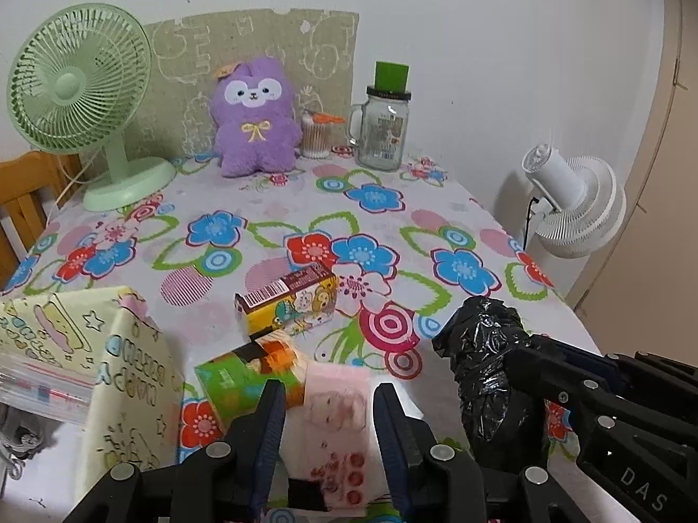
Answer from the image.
In the real world, how long is the yellow cartoon tissue pack at (295, 303)?

Based on the photo, the length of the yellow cartoon tissue pack at (295, 303) is estimated at 3.0 in.

Please tell me the depth of the white fan at (584, 203) as seen from the camera.

The camera sees the white fan at (584, 203) at a depth of 21.2 in.

What is the direct line distance between the yellow cartoon tissue pack at (295, 303) and the white fan at (584, 203)?

Straight-line distance, the yellow cartoon tissue pack at (295, 303) to the white fan at (584, 203): 28.7 in.

